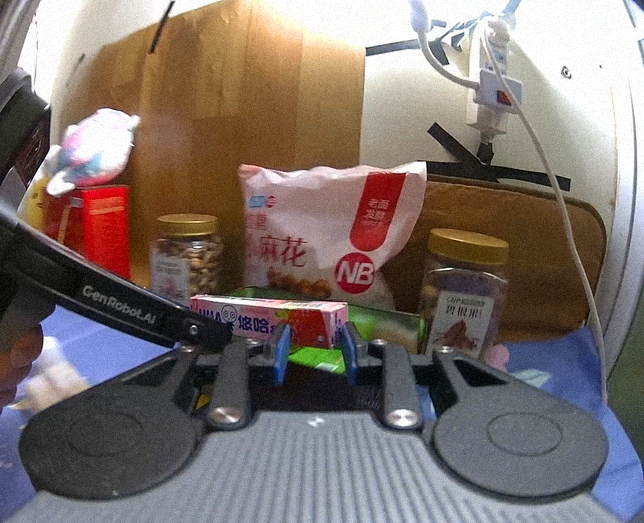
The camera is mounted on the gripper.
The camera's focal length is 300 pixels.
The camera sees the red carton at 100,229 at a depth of 0.403m.
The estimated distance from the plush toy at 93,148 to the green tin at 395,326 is 0.497m.
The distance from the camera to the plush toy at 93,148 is 0.356m.
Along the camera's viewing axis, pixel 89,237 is 0.381m out.
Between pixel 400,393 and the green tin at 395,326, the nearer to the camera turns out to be pixel 400,393.
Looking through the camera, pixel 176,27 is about 0.388m away.
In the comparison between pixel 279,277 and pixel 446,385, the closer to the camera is pixel 446,385.
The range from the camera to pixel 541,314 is 0.327m.
